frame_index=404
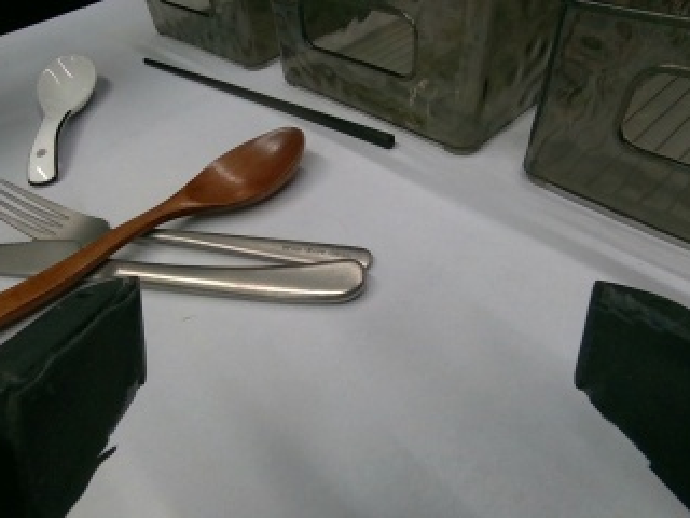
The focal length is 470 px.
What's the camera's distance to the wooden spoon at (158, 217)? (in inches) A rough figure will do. 8
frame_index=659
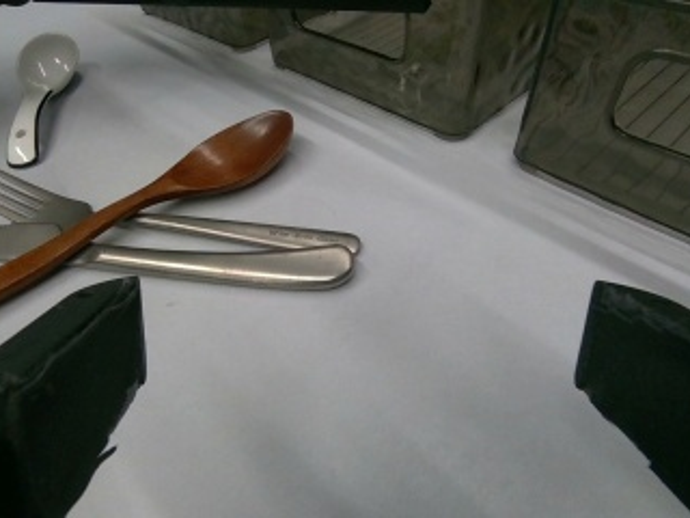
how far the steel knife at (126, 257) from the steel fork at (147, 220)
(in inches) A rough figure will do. 1
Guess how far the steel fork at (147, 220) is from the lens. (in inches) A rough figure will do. 8
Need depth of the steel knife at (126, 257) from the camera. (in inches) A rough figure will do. 7
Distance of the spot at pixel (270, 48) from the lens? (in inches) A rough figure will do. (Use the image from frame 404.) 13
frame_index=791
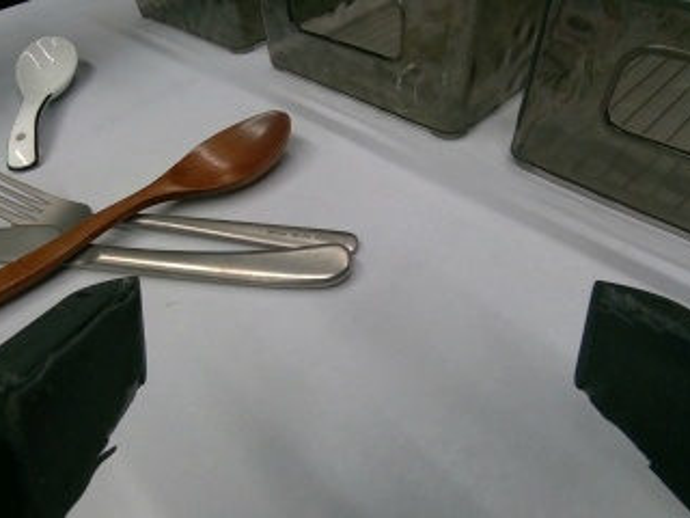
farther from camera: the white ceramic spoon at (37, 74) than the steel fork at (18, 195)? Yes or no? Yes
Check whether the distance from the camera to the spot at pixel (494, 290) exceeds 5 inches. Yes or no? Yes
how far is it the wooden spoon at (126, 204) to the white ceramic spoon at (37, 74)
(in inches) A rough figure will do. 7
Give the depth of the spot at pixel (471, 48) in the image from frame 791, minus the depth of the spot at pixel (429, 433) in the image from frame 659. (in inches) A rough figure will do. 3
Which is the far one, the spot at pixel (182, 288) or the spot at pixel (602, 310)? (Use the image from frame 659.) spot at pixel (182, 288)
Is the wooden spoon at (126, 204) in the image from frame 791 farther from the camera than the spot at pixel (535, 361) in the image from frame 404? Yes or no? Yes
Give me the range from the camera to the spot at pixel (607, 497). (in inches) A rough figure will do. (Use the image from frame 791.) 5
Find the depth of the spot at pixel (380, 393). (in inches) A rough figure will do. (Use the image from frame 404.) 6
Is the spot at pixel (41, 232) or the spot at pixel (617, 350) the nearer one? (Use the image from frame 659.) spot at pixel (617, 350)
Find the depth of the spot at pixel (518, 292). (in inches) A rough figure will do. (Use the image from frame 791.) 7
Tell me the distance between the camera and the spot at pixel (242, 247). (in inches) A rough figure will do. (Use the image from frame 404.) 8
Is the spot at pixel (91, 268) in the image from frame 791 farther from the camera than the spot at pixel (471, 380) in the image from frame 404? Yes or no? Yes
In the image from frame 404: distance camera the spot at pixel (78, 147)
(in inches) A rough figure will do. 11
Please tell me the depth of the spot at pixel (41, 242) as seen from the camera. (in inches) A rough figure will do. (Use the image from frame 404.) 8
